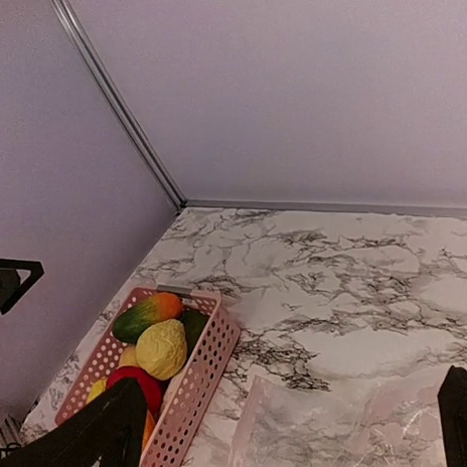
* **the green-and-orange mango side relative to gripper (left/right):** Left.
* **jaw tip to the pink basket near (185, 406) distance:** 37.4 cm.
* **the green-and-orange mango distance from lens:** 47.7 cm.
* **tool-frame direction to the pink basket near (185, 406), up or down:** Down.
